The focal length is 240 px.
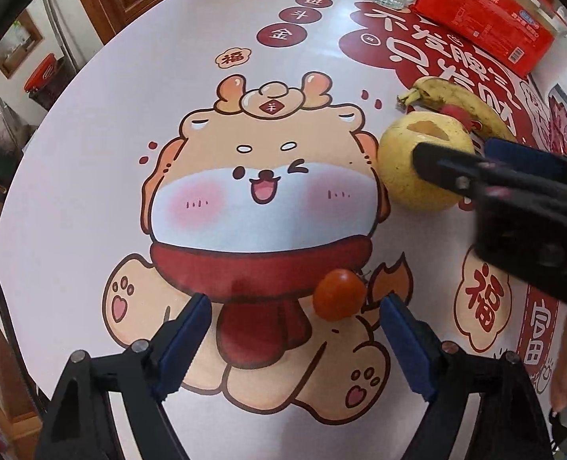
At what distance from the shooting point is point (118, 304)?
0.14m

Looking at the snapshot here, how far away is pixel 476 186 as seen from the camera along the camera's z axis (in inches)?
2.47

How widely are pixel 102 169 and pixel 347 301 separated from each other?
0.22m

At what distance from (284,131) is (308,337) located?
14.5 cm

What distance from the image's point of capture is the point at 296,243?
15.3 centimetres

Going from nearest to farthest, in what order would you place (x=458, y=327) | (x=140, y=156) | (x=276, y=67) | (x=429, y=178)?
(x=429, y=178), (x=458, y=327), (x=140, y=156), (x=276, y=67)

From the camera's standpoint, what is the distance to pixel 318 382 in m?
0.13

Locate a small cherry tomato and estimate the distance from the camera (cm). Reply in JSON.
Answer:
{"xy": [339, 295], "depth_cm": 12.3}

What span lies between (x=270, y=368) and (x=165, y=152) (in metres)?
0.17

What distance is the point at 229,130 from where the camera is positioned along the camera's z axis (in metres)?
0.17

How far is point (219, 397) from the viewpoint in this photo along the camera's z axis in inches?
5.03

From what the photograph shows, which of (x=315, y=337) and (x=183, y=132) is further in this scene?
(x=183, y=132)

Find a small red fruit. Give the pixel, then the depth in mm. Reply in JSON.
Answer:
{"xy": [455, 113], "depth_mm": 154}

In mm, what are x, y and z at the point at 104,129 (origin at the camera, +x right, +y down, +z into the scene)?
(-181, -101, 180)

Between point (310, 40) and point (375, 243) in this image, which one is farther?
point (310, 40)

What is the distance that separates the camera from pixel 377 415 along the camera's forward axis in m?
0.12

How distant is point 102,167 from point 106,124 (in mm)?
56

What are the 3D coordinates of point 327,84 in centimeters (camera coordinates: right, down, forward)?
(3.8, -13.0, 18.8)

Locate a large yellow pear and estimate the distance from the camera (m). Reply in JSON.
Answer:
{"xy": [406, 174], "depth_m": 0.120}

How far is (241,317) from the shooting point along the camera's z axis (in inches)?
5.57

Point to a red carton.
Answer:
[485, 16]
